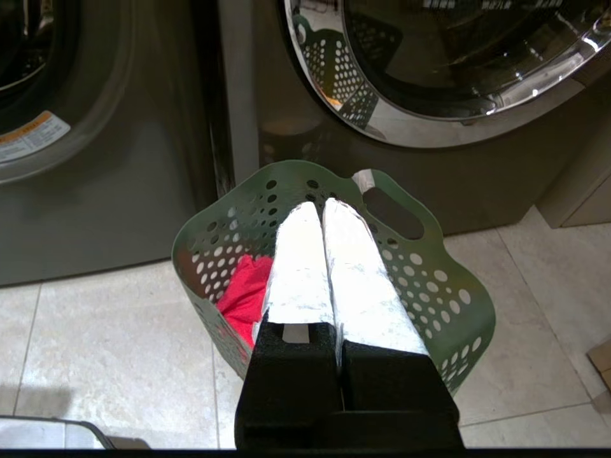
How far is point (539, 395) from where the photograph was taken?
2.437 ft

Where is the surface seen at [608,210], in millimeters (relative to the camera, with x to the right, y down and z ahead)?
(677, -41, 949)

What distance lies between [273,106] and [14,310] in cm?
62.1

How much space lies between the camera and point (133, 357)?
71.4 centimetres

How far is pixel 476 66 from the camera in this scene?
0.59 meters

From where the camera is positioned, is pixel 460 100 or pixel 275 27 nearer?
pixel 275 27

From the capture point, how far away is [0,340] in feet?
2.34

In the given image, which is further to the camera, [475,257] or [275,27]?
[475,257]

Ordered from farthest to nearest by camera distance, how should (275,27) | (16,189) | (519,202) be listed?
(519,202) → (16,189) → (275,27)

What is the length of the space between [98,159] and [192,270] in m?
0.22

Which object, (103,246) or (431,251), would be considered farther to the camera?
(103,246)

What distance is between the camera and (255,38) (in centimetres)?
50.1

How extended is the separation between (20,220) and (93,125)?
9.04 inches

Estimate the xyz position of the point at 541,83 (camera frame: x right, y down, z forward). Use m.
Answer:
(0.347, -0.216, 0.621)

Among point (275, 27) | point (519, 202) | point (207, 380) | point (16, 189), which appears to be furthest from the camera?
point (519, 202)

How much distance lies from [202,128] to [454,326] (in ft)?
1.53

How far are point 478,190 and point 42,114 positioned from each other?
0.75 m

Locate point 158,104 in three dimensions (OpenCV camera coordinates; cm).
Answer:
(-20.2, -17.3, 56.0)

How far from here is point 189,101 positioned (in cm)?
57.9

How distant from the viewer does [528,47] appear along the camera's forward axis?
1.946ft

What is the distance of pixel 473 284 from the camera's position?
1.728 feet

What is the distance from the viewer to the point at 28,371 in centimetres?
68.6

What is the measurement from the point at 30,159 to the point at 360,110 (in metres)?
0.48
